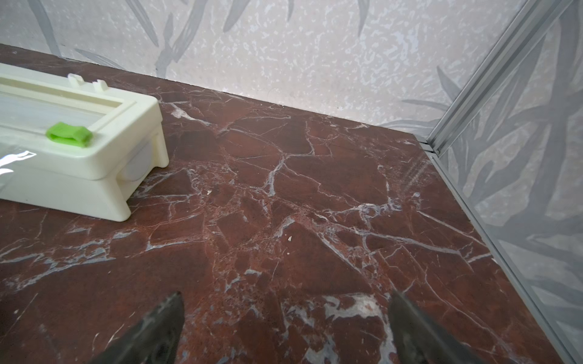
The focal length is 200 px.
(1) Is the surface at <315, 115> or is the surface at <60, 115> the farther one from the camera?
Solution: the surface at <315, 115>
(2) Depth of the surface at <158, 48> from the viewer, in centimeters? A rough figure will do. Spell it out.
Solution: forty centimetres
(3) Need to know how much deeper the surface at <453, 168> is than the surface at <258, 135>. (Unit: centimeters) A rough figure will do. Spell it out.
Solution: ten centimetres
